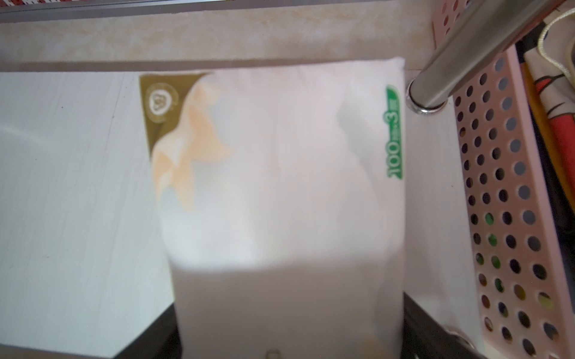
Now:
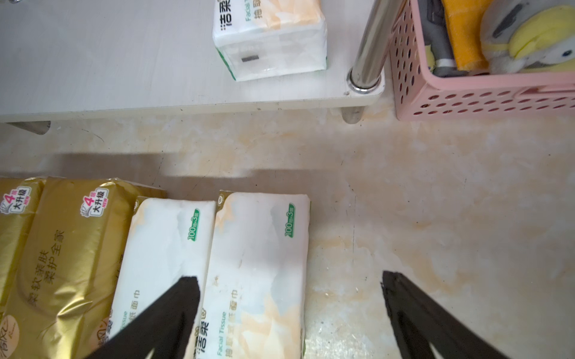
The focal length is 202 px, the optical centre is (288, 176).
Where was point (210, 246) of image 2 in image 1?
out of view
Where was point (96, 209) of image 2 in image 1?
out of view
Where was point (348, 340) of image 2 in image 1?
out of view
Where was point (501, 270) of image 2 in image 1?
out of view
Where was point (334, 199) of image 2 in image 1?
out of view
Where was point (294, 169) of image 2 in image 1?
out of view
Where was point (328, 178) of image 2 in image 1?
out of view
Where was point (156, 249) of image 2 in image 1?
out of view
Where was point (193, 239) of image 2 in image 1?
out of view
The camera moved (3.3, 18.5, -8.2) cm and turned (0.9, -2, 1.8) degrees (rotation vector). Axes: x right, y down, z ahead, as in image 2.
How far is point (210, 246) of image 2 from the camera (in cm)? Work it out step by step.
In image 1: out of view, so can't triangulate
Depth by eye: about 18.9 cm
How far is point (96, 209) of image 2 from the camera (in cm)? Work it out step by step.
In image 1: out of view, so can't triangulate
Depth by eye: about 18.8 cm
